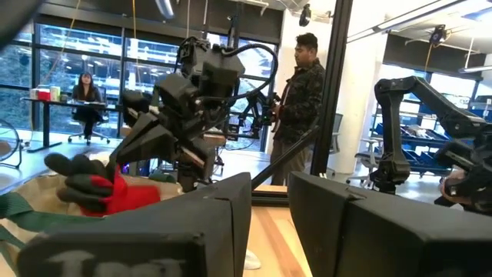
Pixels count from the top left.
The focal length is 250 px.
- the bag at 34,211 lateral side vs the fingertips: Left.
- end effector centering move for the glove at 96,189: 19cm left, 10cm down.
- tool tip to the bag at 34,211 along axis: 12cm.
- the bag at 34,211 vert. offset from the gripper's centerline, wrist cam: 10cm down.
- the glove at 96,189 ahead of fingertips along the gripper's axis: 16cm.
